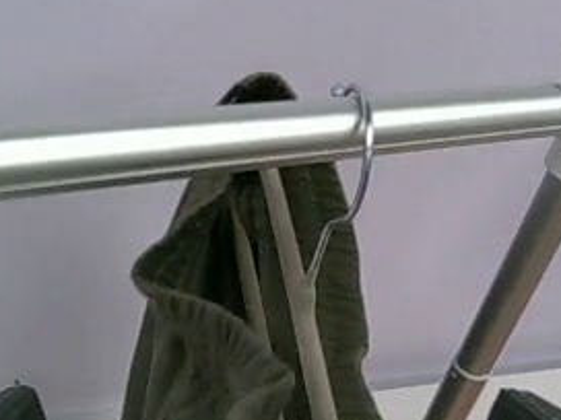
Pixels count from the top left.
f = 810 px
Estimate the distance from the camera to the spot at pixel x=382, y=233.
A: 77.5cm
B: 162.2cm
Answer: A: 77.5cm
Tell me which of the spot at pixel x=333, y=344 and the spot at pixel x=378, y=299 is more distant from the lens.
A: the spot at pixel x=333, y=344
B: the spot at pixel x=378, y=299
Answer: B: the spot at pixel x=378, y=299
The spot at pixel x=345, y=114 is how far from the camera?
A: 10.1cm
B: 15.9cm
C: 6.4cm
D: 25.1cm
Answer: D: 25.1cm
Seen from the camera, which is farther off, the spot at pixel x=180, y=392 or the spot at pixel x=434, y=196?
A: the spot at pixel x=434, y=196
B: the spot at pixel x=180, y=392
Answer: A: the spot at pixel x=434, y=196
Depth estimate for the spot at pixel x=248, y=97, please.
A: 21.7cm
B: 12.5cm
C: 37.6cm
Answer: C: 37.6cm
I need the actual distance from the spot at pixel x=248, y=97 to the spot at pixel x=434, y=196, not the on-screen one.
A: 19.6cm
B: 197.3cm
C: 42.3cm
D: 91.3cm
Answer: C: 42.3cm
